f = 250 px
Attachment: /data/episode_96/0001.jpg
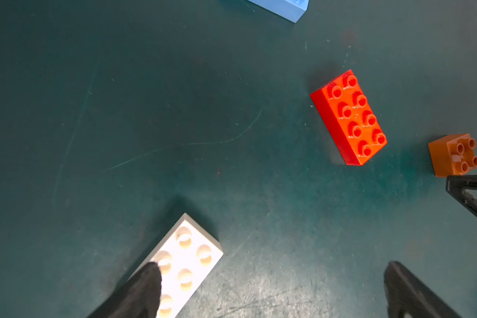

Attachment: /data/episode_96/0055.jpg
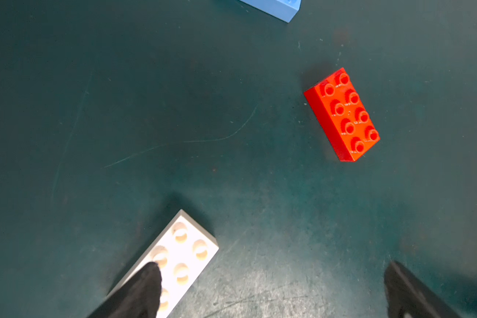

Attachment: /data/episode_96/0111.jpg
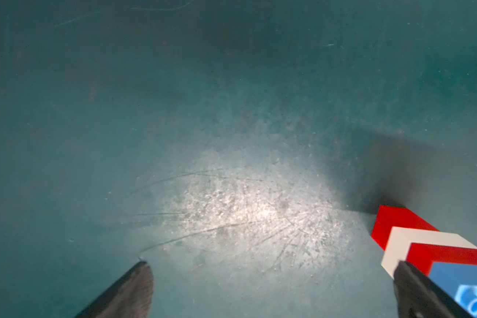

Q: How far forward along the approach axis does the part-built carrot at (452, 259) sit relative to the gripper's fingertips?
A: 48 millimetres
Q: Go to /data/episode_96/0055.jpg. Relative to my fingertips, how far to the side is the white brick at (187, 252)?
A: 51 millimetres left
